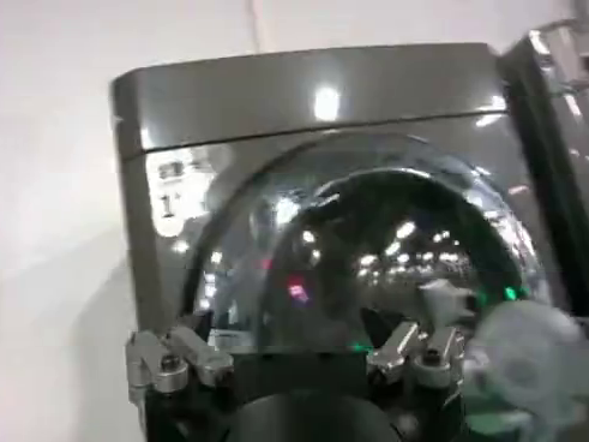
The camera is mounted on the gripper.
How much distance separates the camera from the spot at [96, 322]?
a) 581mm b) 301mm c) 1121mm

c) 1121mm

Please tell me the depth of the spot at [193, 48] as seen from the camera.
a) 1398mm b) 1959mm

a) 1398mm

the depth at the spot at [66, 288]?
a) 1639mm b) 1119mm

b) 1119mm

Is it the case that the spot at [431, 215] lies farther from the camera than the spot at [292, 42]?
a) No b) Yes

a) No

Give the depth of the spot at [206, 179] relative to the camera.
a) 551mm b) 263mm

a) 551mm

